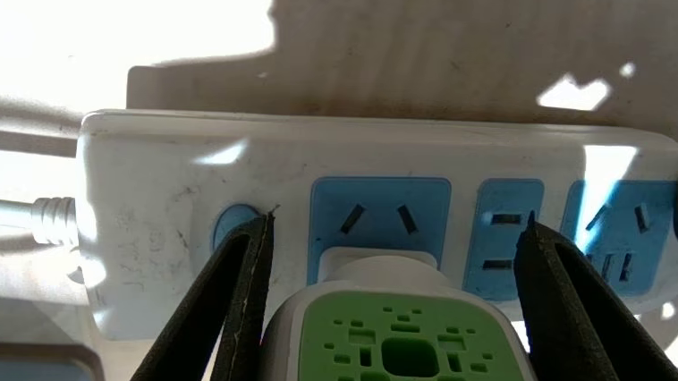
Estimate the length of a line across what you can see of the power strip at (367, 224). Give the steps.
Physical span ≈ 15.8 cm
Edge pixels: (79, 224), (671, 224)
Apparent span = 671 - 79 = 592 px
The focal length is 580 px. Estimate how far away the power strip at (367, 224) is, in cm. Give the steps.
Distance = focal length × physical span / apparent span = 580 × 15.8 / 592 = 15.5 cm
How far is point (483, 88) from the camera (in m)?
0.183
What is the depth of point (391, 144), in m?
0.146
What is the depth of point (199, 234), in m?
0.150
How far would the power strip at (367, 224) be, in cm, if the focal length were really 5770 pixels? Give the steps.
Distance = focal length × physical span / apparent span = 5770 × 15.8 / 592 = 154.0 cm
